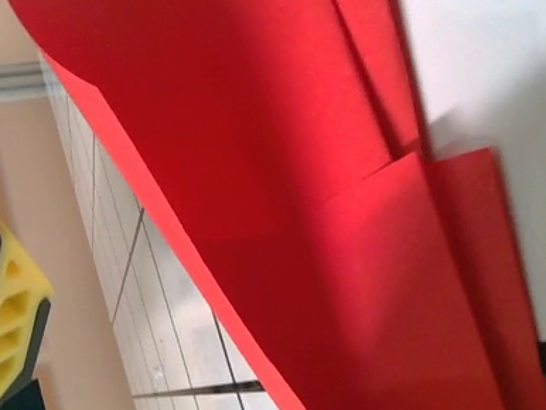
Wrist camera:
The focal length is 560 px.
**Give me the range from the camera to the paper @ (287, 157).
Options: 13.1 inches | 7.1 inches | 2.1 inches | 3.9 inches**
3.9 inches

**Give me the range from the camera to the surface at (446, 225).
Options: 1.6 inches | 2.8 inches | 4.9 inches | 0.9 inches**
2.8 inches

**Give me the range from the camera to the surface at (132, 334).
Options: 29.9 inches | 41.9 inches | 21.3 inches**
21.3 inches

**Give me the range from the camera to the surface at (412, 208).
Options: 6.0 inches | 2.9 inches**
2.9 inches

